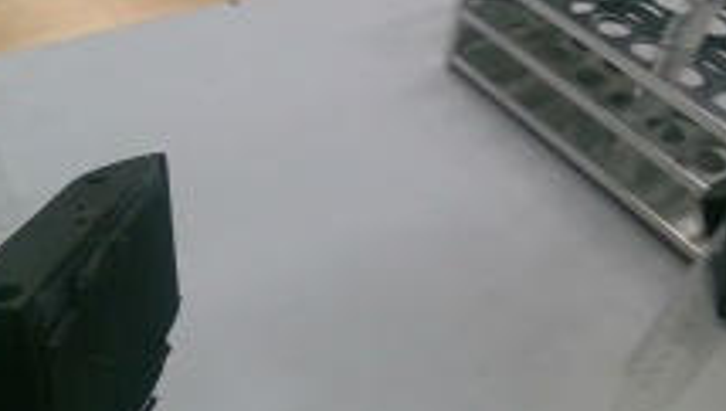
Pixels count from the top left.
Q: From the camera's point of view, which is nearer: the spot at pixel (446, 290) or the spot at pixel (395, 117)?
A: The spot at pixel (446, 290).
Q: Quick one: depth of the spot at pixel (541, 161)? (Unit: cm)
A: 37.8 cm.
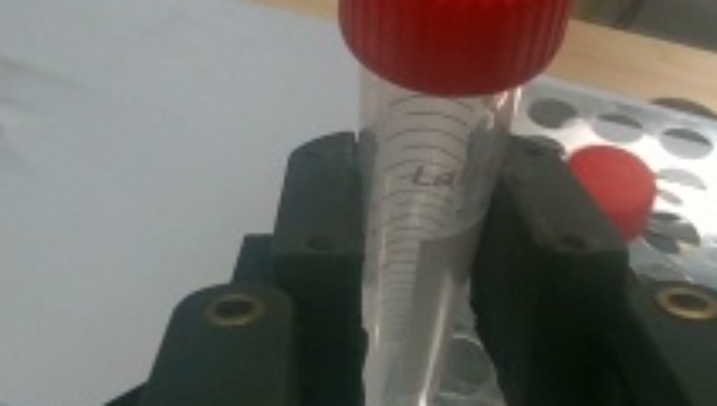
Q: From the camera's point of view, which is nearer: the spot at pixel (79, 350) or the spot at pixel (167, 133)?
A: The spot at pixel (79, 350).
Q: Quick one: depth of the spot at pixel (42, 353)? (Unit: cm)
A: 28.0 cm.
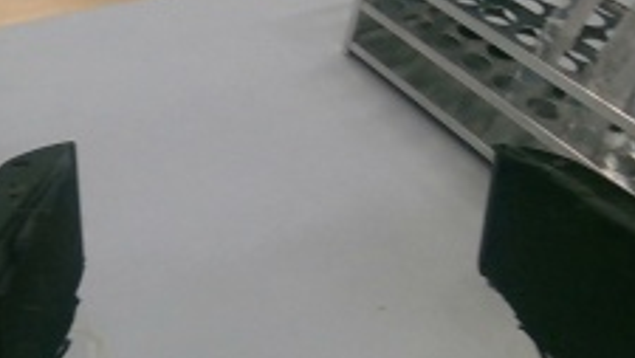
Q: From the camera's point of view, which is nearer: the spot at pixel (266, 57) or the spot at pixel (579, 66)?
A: The spot at pixel (579, 66).
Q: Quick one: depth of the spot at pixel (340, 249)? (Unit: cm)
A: 30.1 cm.
